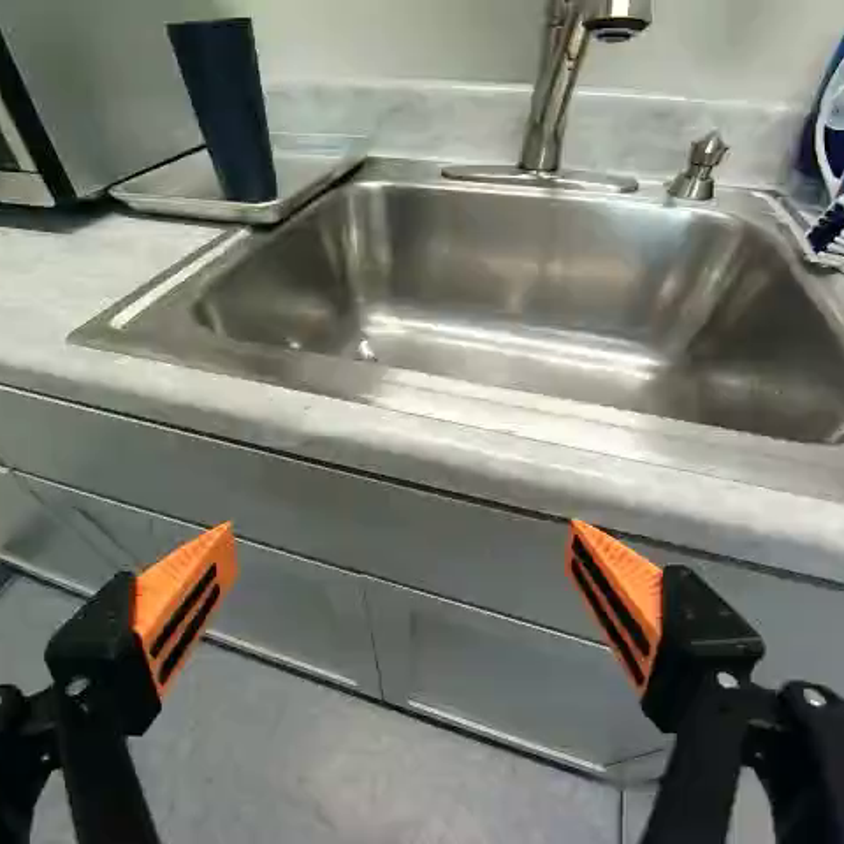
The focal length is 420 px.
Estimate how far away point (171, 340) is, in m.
0.323
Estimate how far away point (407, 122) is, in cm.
64.2
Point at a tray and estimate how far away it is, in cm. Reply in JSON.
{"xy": [173, 197], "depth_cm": 48.7}
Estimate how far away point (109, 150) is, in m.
0.486
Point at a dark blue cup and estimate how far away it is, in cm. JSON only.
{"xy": [215, 51], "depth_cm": 41.8}
